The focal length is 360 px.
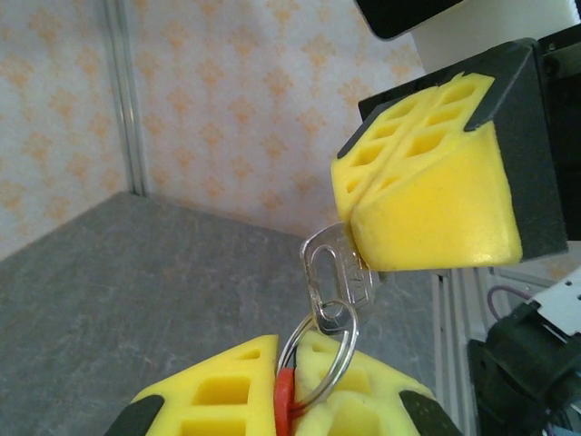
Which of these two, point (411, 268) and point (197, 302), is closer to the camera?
point (411, 268)

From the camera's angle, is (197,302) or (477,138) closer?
(477,138)

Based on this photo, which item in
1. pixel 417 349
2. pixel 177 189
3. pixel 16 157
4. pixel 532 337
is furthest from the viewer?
pixel 177 189

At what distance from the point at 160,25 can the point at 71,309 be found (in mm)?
531

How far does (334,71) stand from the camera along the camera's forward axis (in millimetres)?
619

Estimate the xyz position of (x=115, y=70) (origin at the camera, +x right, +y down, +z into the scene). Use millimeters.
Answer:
(-349, -304, 725)

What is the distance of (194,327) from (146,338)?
0.065m

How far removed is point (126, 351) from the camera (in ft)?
1.520

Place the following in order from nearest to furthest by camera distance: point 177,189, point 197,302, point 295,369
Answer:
point 295,369
point 197,302
point 177,189

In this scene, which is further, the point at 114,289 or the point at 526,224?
the point at 114,289

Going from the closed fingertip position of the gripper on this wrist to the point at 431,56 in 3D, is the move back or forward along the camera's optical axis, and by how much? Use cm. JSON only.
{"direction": "forward", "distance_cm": 5.2}

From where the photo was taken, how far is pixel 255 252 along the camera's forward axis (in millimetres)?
673

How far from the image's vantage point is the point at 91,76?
0.689 m

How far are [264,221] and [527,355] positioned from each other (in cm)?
56.2

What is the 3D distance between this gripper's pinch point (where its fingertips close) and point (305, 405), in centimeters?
3.4

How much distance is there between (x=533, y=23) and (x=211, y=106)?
2.194 ft

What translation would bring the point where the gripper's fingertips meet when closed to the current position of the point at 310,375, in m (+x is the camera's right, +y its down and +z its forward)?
(0.004, -0.005, -0.025)

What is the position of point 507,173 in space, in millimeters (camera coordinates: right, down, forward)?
(50, -10, 80)

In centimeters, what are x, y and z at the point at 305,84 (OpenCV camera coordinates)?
(3.5, -24.4, 64.4)

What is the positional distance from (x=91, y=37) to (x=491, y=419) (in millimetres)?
872

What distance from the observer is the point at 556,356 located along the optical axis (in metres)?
0.338

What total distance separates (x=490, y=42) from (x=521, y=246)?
8.5cm

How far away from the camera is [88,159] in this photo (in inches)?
28.78

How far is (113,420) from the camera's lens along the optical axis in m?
0.388

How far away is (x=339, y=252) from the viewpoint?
84mm

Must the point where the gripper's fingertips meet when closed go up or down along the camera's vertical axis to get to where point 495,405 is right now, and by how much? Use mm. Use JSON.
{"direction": "down", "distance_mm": 175}

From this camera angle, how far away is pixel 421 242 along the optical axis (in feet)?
0.270
